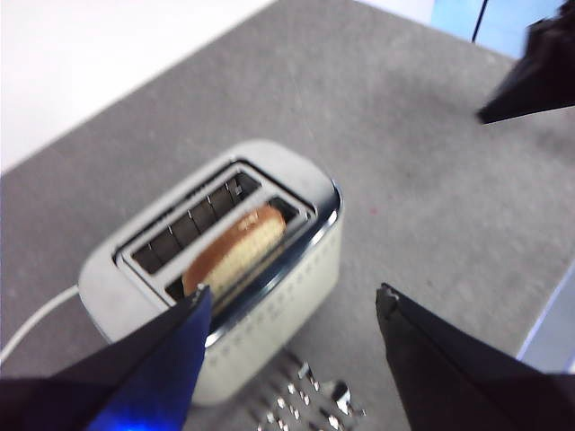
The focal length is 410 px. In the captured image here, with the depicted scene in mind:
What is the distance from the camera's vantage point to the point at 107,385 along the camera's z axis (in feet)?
0.185

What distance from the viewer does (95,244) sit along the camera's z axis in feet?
1.996

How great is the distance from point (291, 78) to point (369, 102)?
0.164 m

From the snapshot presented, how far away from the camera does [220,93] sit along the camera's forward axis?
782mm

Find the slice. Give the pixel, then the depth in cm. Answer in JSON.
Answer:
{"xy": [234, 255], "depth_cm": 34.2}

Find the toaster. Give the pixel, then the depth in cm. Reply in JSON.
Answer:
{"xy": [269, 287], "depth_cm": 35.5}

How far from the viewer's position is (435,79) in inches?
30.30

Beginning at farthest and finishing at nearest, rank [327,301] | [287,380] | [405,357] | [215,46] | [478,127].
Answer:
[215,46] > [478,127] > [327,301] > [287,380] > [405,357]

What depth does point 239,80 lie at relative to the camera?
0.803 metres

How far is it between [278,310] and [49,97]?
57.5 cm

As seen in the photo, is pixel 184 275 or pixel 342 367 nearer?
pixel 184 275

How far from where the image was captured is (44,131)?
718 mm

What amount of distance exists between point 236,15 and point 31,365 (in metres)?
0.774

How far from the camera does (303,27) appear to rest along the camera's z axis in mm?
897

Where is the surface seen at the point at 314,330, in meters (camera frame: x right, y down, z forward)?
(0.026, 0.145, 0.513)

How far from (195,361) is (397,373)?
0.041 meters

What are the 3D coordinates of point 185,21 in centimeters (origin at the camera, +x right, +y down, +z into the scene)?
(-21.7, -38.7, 81.7)

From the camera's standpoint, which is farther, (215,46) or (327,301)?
(215,46)

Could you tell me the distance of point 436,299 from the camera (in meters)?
0.527
